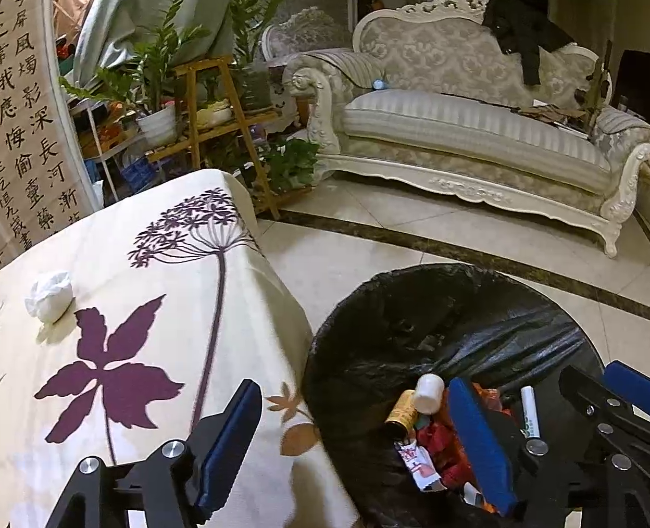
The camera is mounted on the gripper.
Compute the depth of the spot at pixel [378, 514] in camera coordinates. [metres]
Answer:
0.143 metres.
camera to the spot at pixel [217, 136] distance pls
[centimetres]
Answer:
117.1 centimetres.
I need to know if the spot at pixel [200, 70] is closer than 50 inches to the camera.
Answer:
Yes.
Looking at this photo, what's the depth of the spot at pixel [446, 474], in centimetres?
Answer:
21.7 centimetres.
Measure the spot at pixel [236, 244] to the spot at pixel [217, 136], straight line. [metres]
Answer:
1.118 metres.
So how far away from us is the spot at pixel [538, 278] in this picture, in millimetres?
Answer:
1047 millimetres.
